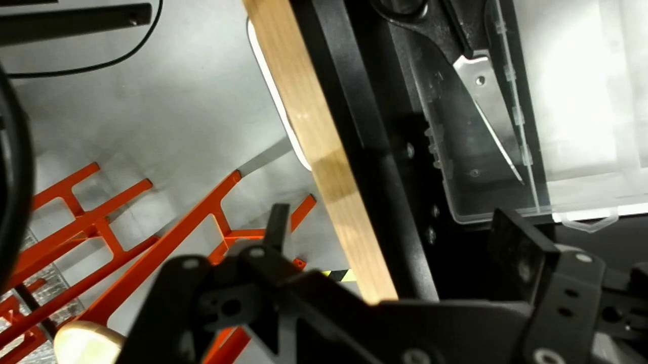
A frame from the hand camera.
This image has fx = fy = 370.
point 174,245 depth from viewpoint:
0.97 meters.
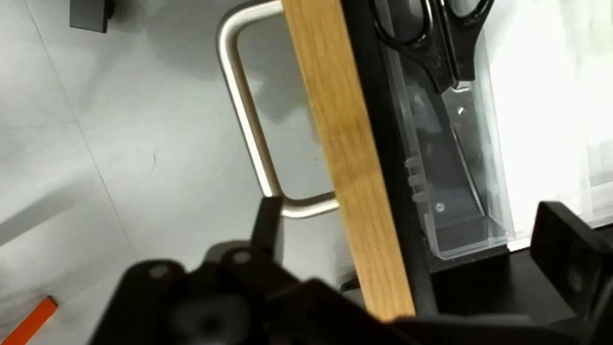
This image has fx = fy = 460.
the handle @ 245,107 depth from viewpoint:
0.22 meters.
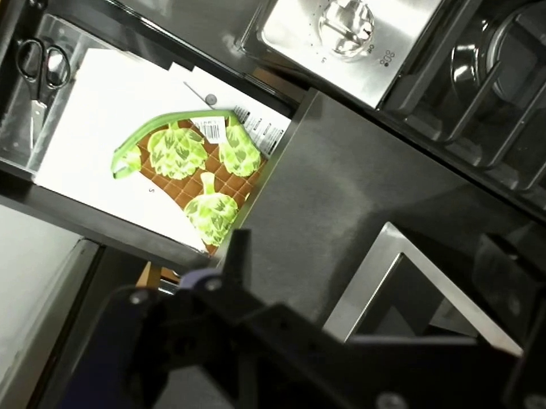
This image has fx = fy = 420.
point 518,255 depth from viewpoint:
0.13 meters.
